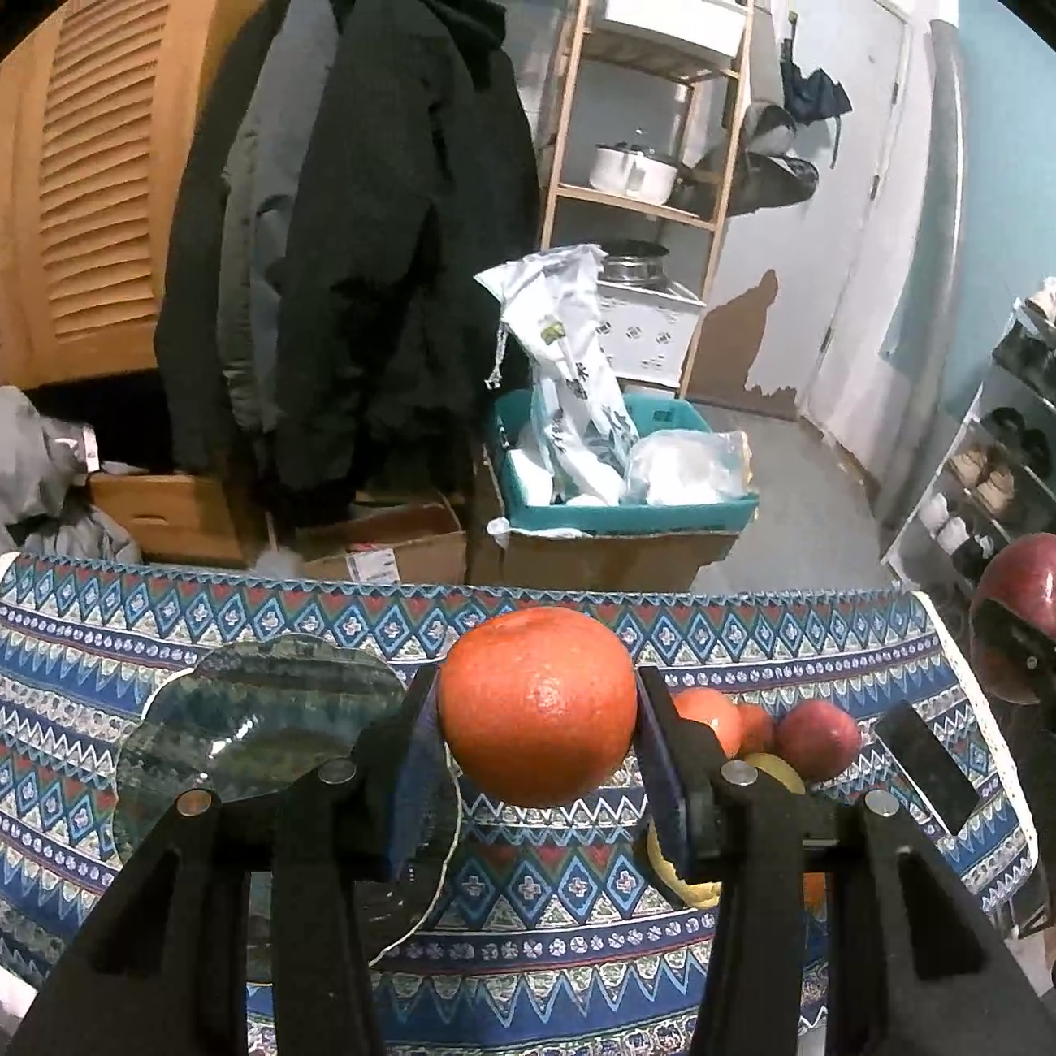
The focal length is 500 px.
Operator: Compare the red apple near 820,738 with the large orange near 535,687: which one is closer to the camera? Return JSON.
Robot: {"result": "large orange"}
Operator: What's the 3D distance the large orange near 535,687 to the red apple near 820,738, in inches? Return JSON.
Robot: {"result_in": 13}
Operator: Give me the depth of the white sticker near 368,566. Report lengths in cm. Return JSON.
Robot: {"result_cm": 74}
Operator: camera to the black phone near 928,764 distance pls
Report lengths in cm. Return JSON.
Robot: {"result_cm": 35}
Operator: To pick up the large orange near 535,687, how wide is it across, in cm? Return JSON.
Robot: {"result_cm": 4}
